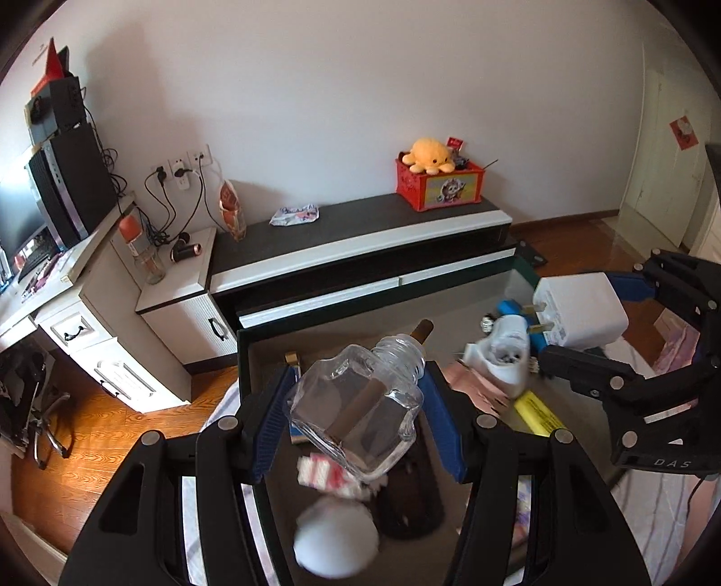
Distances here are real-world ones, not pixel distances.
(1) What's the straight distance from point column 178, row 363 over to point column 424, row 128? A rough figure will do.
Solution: ~143 cm.
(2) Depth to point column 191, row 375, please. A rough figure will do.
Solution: ~104 cm.
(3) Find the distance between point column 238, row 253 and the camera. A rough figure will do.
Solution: ~94 cm.
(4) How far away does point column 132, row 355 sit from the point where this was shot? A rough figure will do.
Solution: ~67 cm.
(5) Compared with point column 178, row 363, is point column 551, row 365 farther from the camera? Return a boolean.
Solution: False
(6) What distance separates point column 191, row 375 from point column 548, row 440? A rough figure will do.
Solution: ~129 cm.
